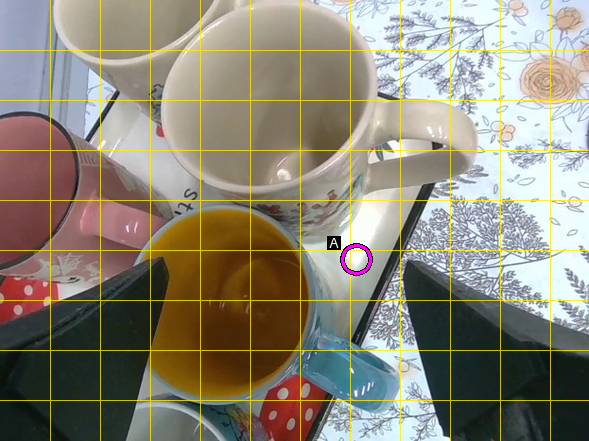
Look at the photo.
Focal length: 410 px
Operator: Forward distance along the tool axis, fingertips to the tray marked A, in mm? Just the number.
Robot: 77
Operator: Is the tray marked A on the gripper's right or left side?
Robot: right
